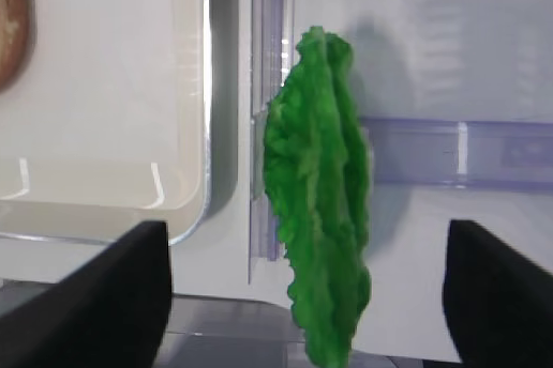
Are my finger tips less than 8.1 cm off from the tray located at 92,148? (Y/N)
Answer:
N
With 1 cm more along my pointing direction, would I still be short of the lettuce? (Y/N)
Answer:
Y
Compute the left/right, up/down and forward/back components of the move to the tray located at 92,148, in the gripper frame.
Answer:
left 11.0 cm; down 3.2 cm; forward 14.9 cm
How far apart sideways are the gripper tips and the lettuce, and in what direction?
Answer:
right 0.3 cm
